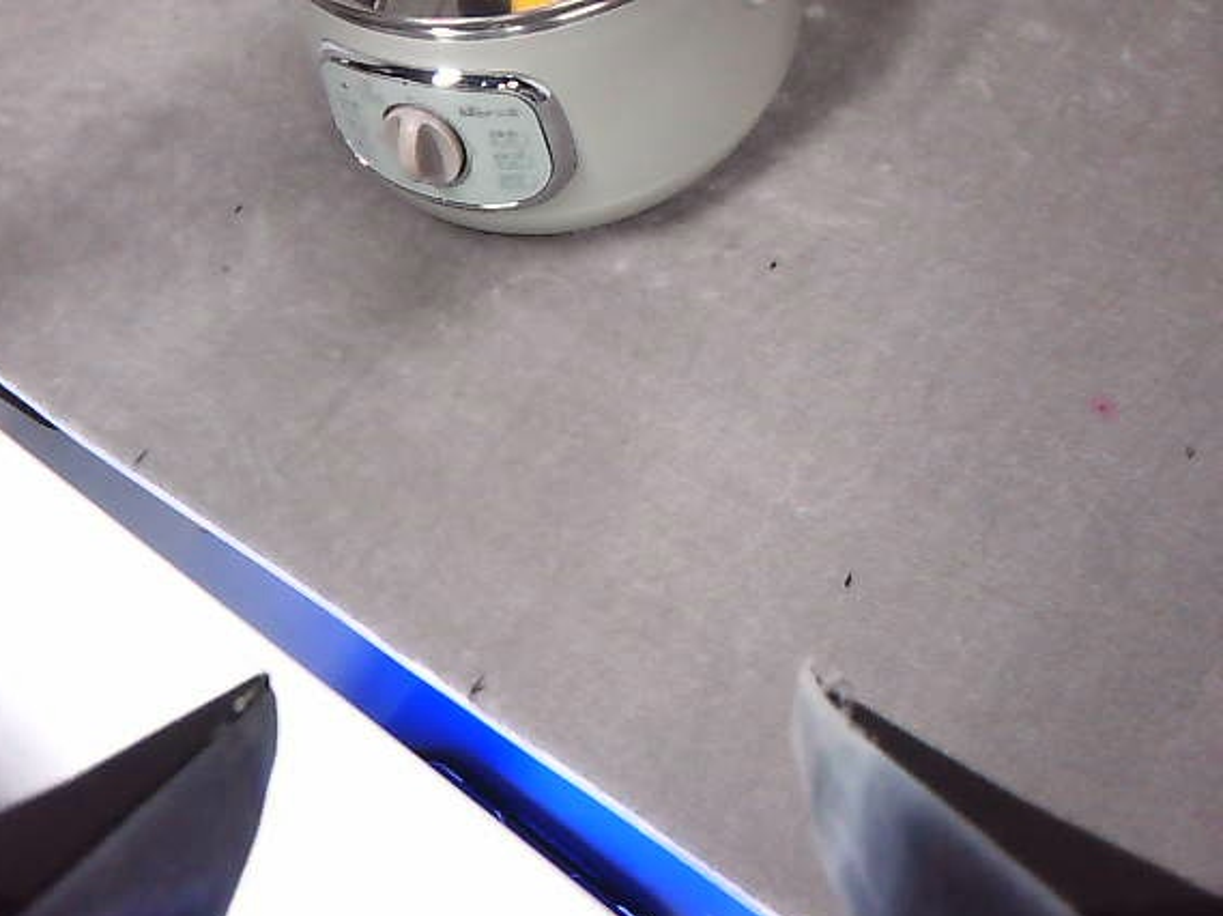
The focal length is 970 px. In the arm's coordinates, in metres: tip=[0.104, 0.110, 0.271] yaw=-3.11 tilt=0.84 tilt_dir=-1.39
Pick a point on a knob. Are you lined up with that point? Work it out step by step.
Knob: at (433, 155)
Spot straight below the gripper: (656, 889)
Offset right in the picture: about -0.082 m
Offset up in the picture: about 0.289 m
Picture right, in the arm's axes = (cos(yaw), sin(yaw)) = (cos(-3.11), sin(-3.11)) = (-1.000, -0.032)
Picture up, in the arm's axes = (-sin(yaw), cos(yaw)) = (0.032, -1.000)
Move = offset right * picture right + offset up * picture up = -0.082 * (-1.000, -0.032) + 0.289 * (0.032, -1.000) = (0.091, -0.286) m
Goal = tip + move = (0.104, 0.110) + (0.091, -0.286) = (0.195, -0.176) m
Length of the move = sqrt(0.091^2 + (-0.286)^2) = 0.300 m
Lined up (within 0.02 m)? 0.300 >= 0.02, so no
